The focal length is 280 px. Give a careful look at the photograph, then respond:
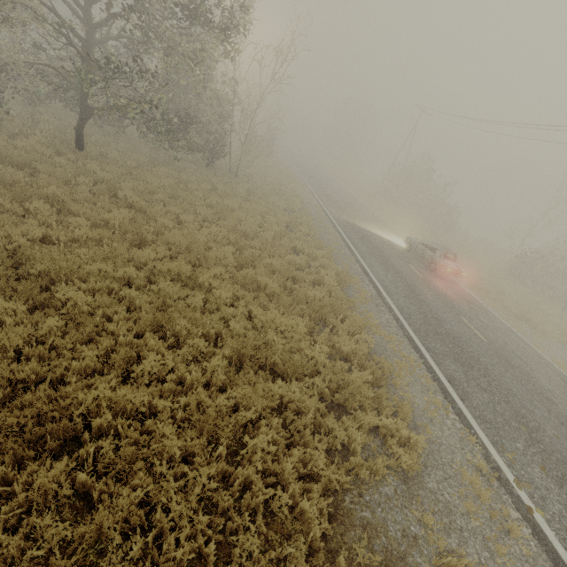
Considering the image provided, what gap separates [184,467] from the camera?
149 inches

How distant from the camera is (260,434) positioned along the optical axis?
435 centimetres

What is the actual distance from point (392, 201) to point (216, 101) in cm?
2732

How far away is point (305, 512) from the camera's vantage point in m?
4.12

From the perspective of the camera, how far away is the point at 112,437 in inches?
161

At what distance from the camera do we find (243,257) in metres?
10.1

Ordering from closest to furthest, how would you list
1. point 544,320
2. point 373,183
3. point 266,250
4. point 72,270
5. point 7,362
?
point 7,362 < point 72,270 < point 266,250 < point 544,320 < point 373,183

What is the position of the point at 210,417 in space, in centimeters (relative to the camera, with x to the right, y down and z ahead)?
(-114, 210, 443)

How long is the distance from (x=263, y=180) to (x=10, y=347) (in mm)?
21279

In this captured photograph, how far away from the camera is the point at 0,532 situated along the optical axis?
2.95 meters

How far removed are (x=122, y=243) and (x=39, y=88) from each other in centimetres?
1135

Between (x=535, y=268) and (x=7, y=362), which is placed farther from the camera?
(x=535, y=268)

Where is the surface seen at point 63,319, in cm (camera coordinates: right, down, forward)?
(-420, 68, 541)

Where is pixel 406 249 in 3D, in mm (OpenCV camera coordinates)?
(8250, -2293, 19062)

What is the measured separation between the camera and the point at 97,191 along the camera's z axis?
10.2 meters

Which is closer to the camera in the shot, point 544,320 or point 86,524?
point 86,524

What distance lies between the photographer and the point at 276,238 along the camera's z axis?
1305 cm

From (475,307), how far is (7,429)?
16718mm

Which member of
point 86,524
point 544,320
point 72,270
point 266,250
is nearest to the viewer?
point 86,524

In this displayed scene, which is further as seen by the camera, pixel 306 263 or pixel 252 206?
pixel 252 206

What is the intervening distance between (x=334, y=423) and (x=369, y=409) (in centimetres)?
119
